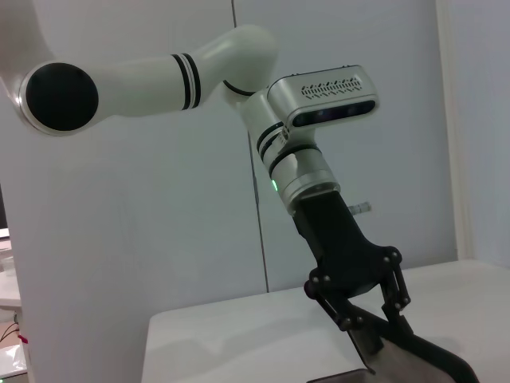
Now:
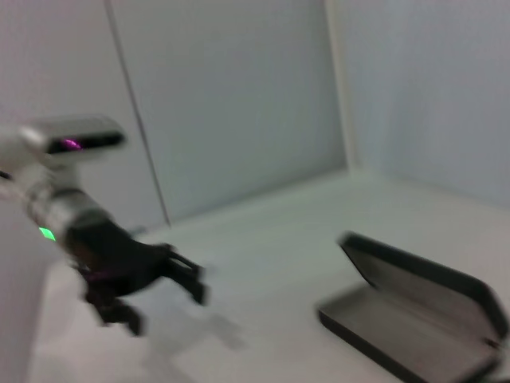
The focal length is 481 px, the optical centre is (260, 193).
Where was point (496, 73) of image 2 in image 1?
out of view
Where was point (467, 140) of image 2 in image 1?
out of view
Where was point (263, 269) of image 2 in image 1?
hidden
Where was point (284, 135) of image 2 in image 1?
[392, 218]
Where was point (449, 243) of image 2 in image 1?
out of view
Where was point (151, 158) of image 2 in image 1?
[259, 223]
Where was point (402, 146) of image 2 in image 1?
out of view
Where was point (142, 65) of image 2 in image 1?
hidden
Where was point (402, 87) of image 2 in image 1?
out of view
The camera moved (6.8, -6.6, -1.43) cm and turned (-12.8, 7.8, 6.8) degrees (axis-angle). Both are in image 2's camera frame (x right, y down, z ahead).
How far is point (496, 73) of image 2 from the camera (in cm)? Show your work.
In image 1: out of view, so can't triangulate
Estimated depth ≈ 58.5 cm
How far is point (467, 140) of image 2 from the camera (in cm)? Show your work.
In image 1: out of view, so can't triangulate
Estimated depth ≈ 66.8 cm
